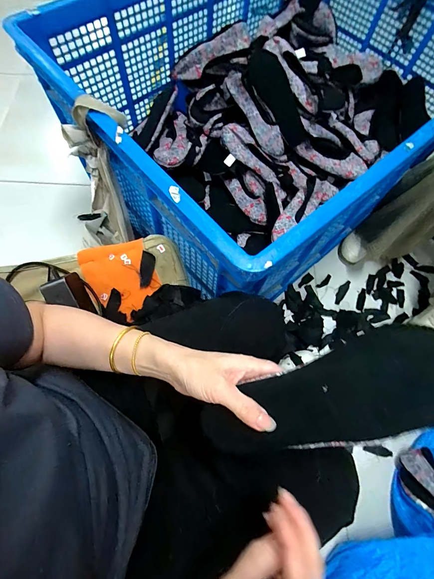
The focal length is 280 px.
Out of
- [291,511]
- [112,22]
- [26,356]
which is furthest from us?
[112,22]

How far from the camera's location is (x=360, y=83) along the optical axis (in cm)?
98.5

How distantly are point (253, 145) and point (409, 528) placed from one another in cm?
105.4

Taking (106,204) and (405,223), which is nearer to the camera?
(106,204)

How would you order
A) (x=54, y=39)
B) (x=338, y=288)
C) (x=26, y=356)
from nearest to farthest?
(x=26, y=356) < (x=54, y=39) < (x=338, y=288)

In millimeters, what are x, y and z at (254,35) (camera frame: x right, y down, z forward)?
(107, -721, 793)

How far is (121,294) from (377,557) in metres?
0.798

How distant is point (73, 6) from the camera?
507 millimetres

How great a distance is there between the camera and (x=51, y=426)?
253 mm

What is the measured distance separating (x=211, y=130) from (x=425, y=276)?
89.1 cm

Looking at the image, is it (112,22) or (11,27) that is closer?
(11,27)

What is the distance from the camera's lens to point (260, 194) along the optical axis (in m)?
0.827

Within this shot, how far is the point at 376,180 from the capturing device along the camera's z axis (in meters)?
0.422

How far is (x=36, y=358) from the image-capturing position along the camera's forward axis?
0.333 metres

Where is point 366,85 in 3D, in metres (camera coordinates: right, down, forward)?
(0.528, -0.723, 0.990)

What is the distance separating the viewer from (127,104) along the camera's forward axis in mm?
751

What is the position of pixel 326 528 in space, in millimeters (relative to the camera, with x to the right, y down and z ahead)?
(127, 277, 324)

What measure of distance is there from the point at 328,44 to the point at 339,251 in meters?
0.724

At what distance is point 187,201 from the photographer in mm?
373

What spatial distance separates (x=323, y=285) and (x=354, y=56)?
80.5 centimetres

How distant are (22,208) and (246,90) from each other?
90.3 centimetres

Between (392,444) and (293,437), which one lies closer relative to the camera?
(293,437)

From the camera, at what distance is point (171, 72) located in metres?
0.768
